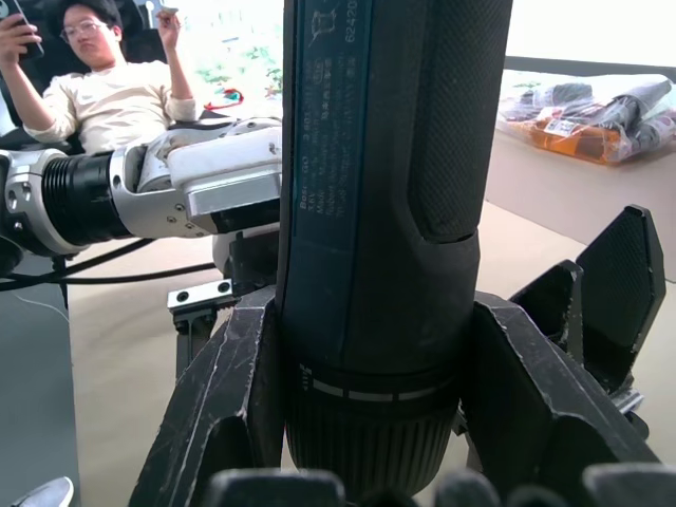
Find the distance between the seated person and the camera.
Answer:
56.6 in
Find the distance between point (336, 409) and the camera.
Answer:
2.9 in
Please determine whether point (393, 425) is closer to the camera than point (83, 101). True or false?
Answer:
True
